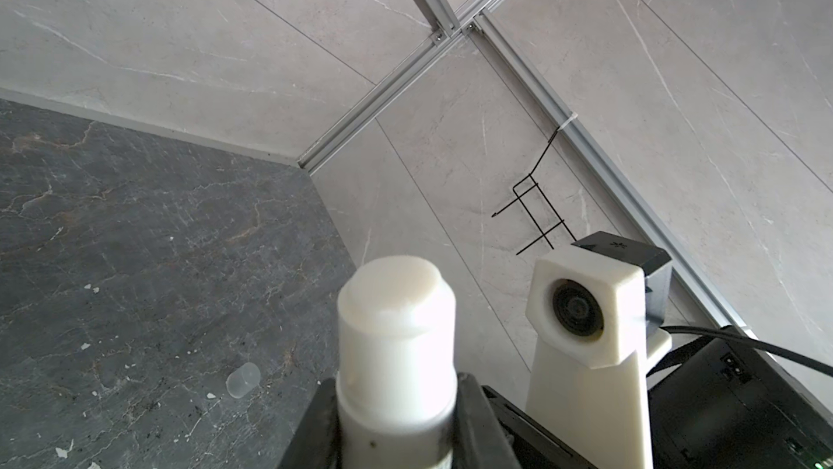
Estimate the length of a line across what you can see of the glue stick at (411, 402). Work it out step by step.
Actual size ≈ 2.2 cm
Edge pixels: (338, 402), (455, 402)
Apparent size = 455 - 338 = 117 px
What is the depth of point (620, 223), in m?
0.651
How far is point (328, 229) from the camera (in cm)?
78.4
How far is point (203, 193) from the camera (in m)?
0.559
